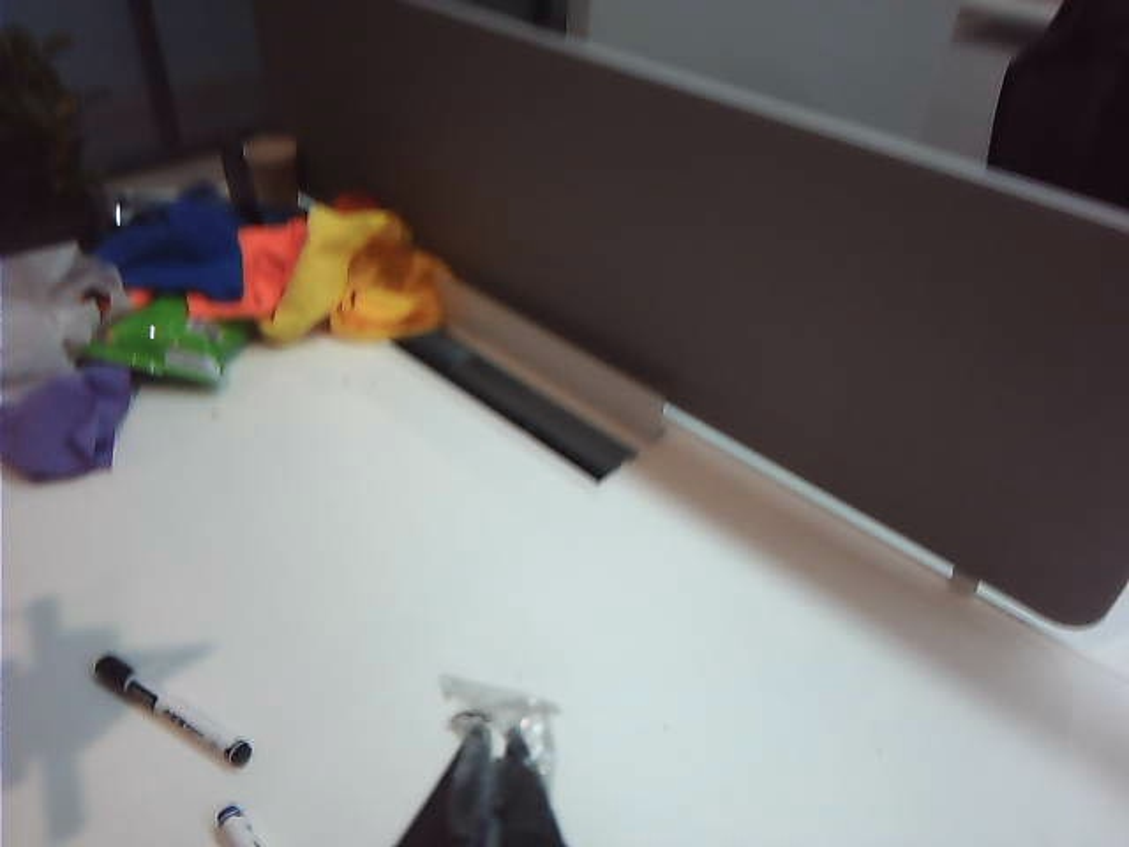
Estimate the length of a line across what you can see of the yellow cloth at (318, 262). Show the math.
True span ≈ 18.1 cm
Edge pixels: (262, 330), (360, 213)
Apparent span = sqrt((360 - 262)^2 + (330 - 213)^2) = 153 px
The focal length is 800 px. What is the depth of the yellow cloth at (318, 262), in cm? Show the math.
Depth = focal length * true span / apparent span = 800 * 18.1 / 153 = 94.6 cm
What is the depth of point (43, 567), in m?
0.682
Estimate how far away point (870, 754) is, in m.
0.598
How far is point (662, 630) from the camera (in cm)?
67.5
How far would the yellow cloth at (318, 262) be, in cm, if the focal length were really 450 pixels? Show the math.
Depth = focal length * true span / apparent span = 450 * 18.1 / 153 = 53.2 cm
